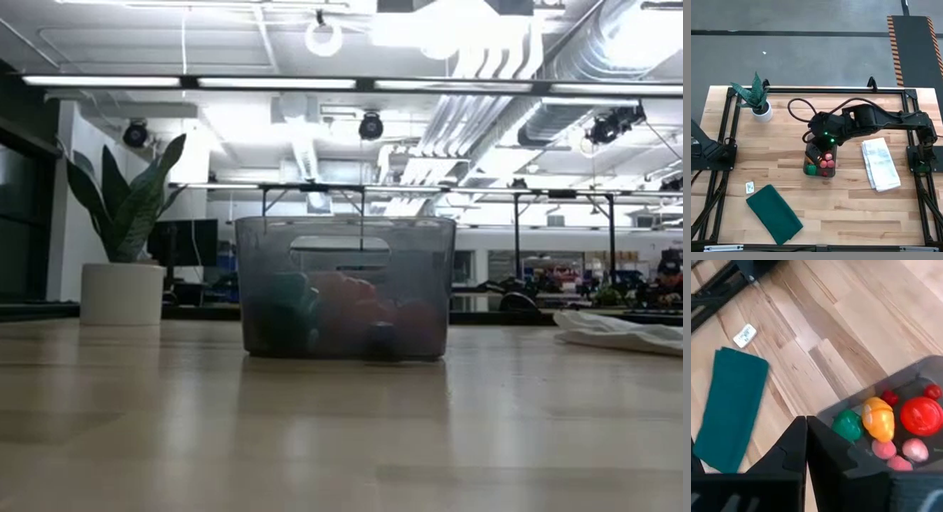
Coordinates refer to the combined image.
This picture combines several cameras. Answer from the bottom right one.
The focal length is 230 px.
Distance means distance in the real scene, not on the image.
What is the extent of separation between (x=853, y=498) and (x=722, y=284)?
558mm

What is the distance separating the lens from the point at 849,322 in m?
0.426

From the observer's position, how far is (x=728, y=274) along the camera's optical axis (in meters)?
0.501

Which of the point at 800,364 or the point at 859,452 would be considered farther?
the point at 800,364

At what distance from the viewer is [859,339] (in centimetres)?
41.5

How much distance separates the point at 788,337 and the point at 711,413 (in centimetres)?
22.6

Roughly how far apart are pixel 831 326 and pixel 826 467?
1.275ft

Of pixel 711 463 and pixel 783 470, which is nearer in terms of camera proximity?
pixel 783 470

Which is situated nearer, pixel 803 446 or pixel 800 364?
pixel 803 446

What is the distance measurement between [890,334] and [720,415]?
0.356 metres

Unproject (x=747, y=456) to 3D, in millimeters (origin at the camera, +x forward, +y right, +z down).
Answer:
(425, -134, 137)

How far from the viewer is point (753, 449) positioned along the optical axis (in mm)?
426

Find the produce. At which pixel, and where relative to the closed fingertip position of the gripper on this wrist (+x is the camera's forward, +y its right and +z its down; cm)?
(887,424), offset (22.3, 10.1, 3.5)

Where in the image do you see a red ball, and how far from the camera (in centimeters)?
(922, 415), 32.9 centimeters

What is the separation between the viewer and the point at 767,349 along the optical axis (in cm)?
45.8

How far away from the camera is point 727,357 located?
46.2 centimetres

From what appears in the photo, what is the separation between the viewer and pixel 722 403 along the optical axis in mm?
450

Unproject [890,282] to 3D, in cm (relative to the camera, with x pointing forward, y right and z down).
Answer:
(42.1, 12.8, -18.2)

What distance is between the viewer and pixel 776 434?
1.378ft
